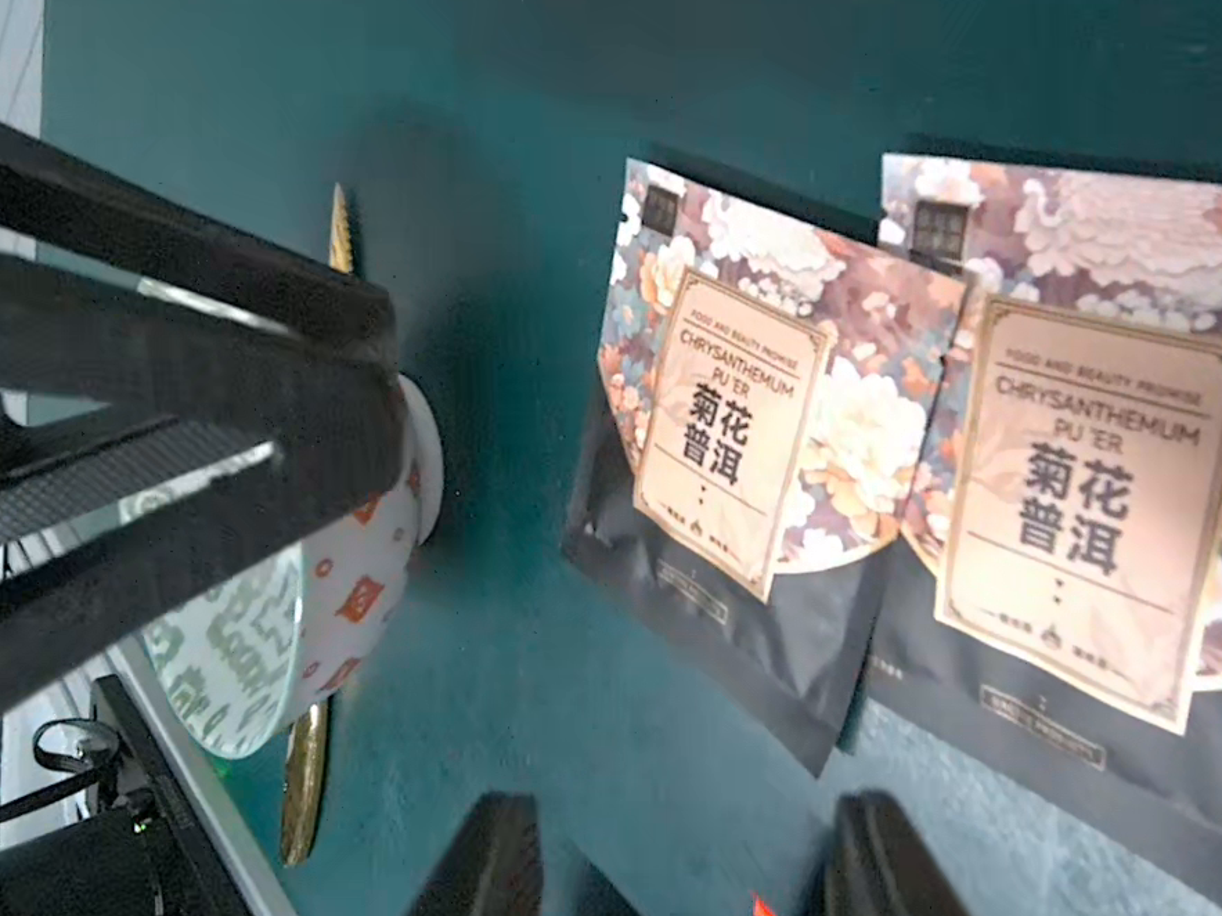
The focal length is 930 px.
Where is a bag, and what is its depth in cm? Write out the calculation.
Pixel: (774, 332)
Edges: (681, 649), (798, 222)
Size in the image = √((798 − 681)² + (649 − 222)²) = 443 px
Physical size ≈ 8.8 cm
Depth = focal length × physical size ÷ size in the image = 930 × 8.8 ÷ 443 = 18.5 cm
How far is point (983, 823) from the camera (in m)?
0.15
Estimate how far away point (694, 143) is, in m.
0.20
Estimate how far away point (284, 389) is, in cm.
10.3
